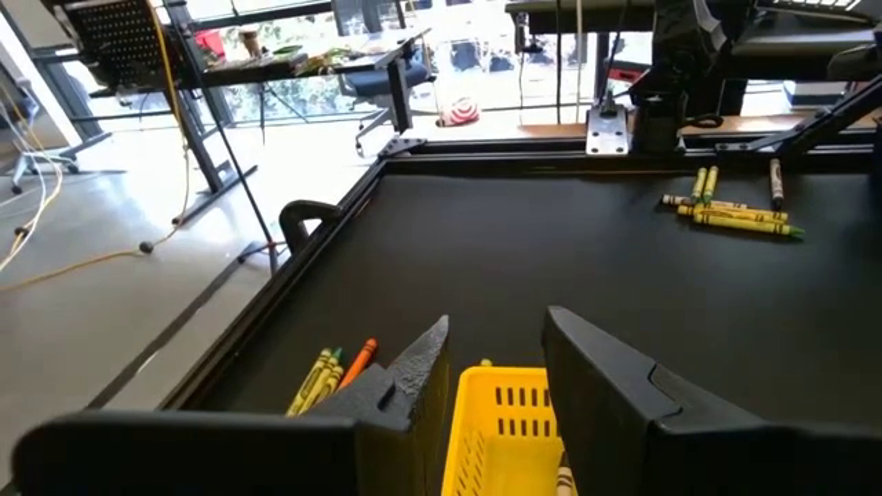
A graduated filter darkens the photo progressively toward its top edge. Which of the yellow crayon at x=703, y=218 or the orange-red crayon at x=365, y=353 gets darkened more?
The yellow crayon.
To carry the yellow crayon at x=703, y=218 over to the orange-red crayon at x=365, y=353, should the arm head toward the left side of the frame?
Yes.
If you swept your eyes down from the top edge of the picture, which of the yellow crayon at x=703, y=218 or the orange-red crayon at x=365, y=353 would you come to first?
The yellow crayon.
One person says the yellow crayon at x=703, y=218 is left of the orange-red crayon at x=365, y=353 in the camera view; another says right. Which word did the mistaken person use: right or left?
Left.
